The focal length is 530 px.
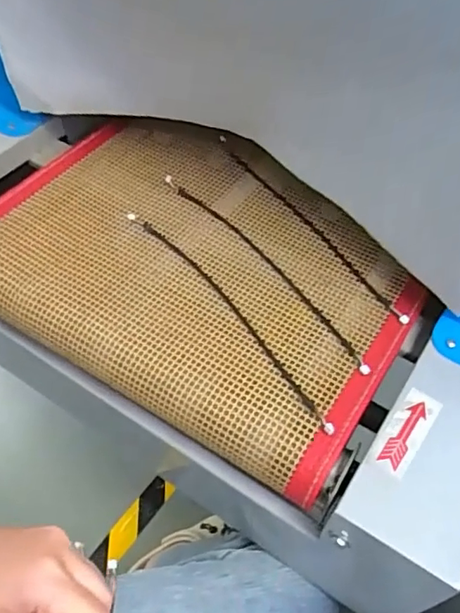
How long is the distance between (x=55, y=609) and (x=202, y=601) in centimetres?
21.1

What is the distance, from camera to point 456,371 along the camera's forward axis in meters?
0.40

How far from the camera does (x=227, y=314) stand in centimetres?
44.9

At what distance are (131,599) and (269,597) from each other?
11.9 centimetres

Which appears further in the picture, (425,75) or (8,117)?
(8,117)

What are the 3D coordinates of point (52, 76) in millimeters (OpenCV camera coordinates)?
(-228, -295, 707)

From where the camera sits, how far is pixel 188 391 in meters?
0.41

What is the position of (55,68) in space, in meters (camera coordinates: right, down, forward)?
(-0.218, -0.299, 0.692)

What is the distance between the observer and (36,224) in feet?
1.68

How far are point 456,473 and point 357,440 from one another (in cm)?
6.8

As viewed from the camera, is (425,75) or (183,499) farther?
(183,499)

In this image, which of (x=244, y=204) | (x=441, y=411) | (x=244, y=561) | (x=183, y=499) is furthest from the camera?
(x=183, y=499)

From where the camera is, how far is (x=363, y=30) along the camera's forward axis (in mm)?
455

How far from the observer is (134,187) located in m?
0.55

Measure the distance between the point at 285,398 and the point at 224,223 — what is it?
19.6 centimetres

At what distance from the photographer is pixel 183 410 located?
40.8 cm

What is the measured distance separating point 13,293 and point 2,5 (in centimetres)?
37.2

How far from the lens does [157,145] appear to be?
22.42 inches

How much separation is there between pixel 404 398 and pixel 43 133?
1.516 feet

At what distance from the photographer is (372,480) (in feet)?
1.15

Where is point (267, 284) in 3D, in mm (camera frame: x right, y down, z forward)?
(33, -19, 470)

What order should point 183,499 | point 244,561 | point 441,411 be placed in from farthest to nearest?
1. point 183,499
2. point 244,561
3. point 441,411

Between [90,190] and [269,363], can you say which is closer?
[269,363]
